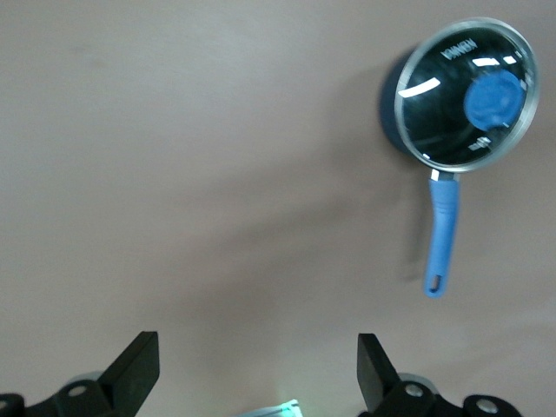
How far must you still advance to be level with the pot located at (391, 114)? Answer: 27.2 centimetres or so.
Is the gripper currently to the right of the pot located at (391, 114), so that it must move left? Yes or no? Answer: No.
Looking at the wrist camera feed, what's the up/down separation between the pot located at (391, 114) and the gripper's pointing line? Answer: Estimate: 16.2 centimetres up.
